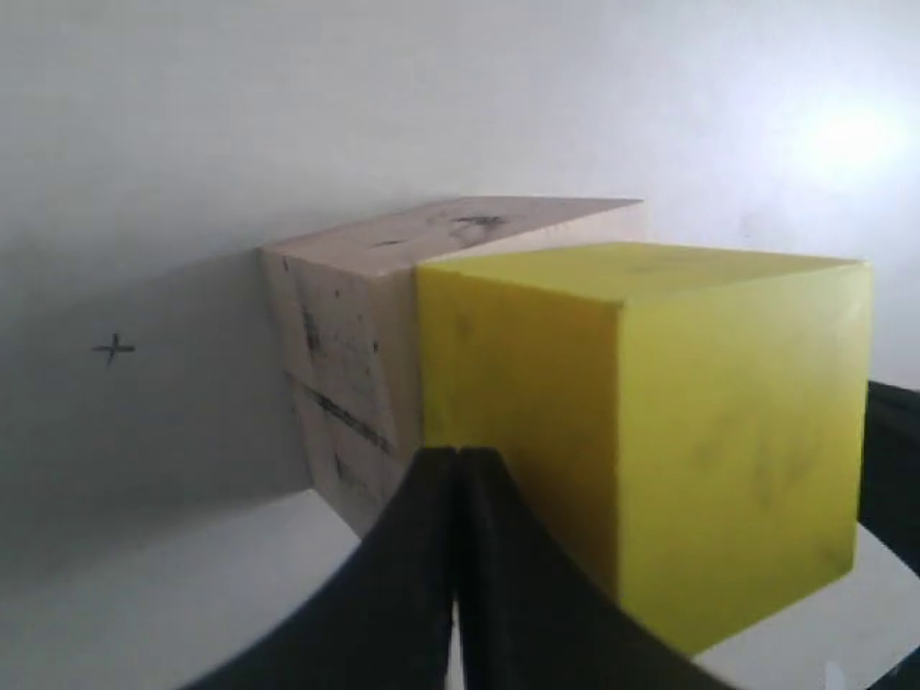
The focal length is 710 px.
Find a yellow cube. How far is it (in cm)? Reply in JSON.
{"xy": [669, 394], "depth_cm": 10.2}
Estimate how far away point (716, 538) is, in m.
0.11
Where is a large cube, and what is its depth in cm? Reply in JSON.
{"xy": [339, 281], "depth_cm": 15.4}
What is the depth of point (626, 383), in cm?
9.7
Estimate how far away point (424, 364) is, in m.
0.15
